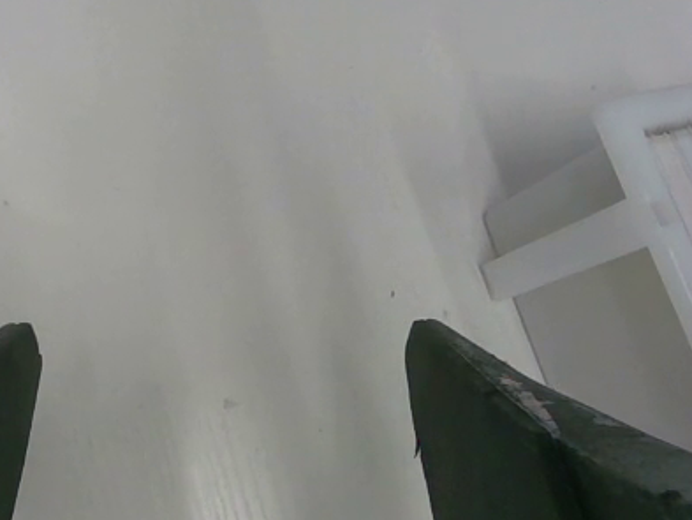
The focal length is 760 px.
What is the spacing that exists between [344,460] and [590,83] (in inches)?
7.62

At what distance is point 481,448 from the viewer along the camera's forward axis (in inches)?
4.35

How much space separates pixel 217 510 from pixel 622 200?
0.481 ft

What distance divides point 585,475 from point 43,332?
0.173m

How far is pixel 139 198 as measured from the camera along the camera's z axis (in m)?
0.236

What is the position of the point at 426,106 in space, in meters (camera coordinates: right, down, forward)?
(0.029, -0.058, 0.295)

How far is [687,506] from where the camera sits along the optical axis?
2.66 inches

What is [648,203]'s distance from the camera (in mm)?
218

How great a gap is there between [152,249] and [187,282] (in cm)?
1.5

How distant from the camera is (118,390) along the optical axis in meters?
0.218

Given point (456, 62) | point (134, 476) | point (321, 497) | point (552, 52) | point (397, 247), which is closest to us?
point (134, 476)

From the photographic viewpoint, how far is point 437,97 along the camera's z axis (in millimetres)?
298

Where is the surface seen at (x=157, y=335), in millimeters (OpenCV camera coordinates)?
(-58, 23, 227)

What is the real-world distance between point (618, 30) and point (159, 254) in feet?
0.763

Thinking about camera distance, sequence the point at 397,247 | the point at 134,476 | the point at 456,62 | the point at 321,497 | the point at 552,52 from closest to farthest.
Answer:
the point at 134,476, the point at 321,497, the point at 397,247, the point at 456,62, the point at 552,52

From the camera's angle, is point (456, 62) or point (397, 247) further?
point (456, 62)

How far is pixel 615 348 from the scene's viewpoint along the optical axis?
0.261 meters

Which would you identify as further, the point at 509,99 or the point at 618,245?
the point at 509,99

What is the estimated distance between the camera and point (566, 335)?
0.273 meters

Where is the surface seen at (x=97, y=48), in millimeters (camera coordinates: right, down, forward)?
(-83, -71, 244)

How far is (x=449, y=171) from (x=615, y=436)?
0.666 ft

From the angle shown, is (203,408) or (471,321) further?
(471,321)

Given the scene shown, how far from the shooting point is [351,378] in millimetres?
251
